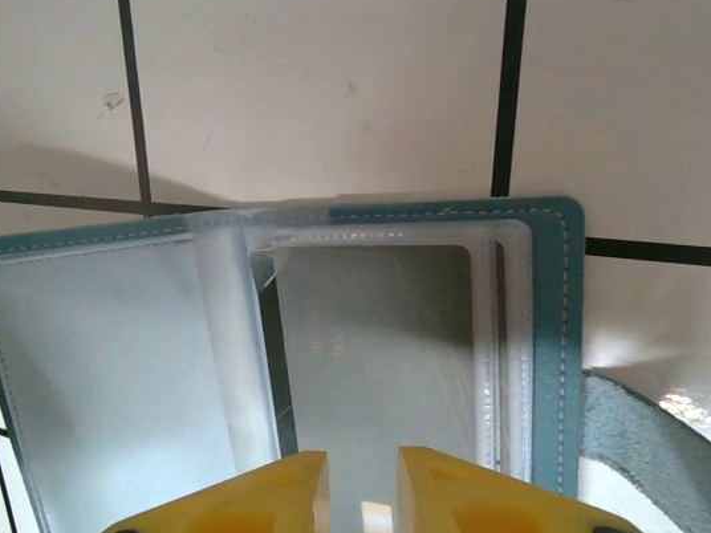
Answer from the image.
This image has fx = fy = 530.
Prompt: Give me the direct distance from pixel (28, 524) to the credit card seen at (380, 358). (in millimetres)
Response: 201 millimetres

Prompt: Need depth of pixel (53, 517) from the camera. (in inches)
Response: 5.9 inches

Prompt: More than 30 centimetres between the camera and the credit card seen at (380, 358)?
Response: no

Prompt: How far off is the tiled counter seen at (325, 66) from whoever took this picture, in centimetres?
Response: 12.3 centimetres

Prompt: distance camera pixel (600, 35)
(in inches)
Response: 4.0 inches

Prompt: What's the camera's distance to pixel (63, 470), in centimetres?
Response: 14.6 centimetres

